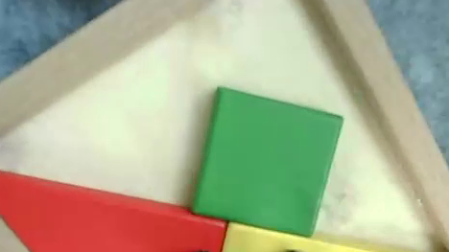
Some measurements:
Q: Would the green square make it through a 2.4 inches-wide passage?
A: yes
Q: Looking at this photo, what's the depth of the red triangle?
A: 4.7 inches
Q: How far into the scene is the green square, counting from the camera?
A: 4.7 inches
